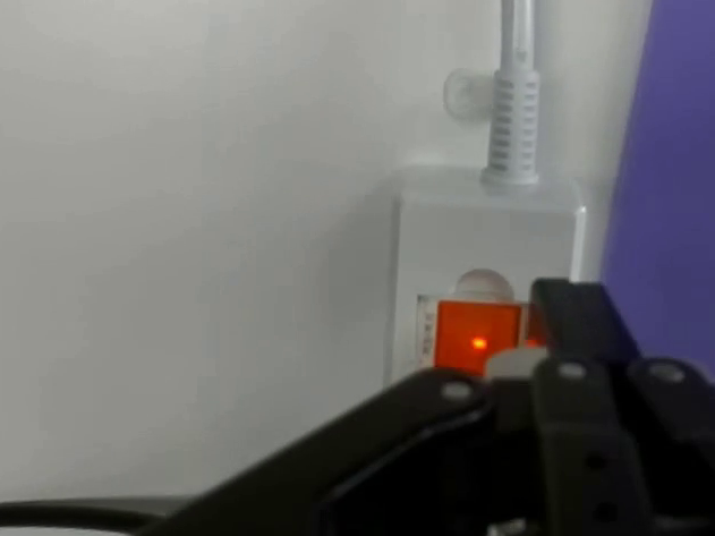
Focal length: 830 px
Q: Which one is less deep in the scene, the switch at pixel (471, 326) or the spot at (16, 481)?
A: Going with the switch at pixel (471, 326).
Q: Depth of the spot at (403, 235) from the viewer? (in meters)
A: Estimated at 0.21 meters.
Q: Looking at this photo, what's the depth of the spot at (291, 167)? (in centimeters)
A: Looks like 24 centimeters.
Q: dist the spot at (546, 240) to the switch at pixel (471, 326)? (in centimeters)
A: They're about 3 centimeters apart.
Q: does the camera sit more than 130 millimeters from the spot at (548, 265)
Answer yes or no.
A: yes
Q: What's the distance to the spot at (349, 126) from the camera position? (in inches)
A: I'd estimate 9 inches.
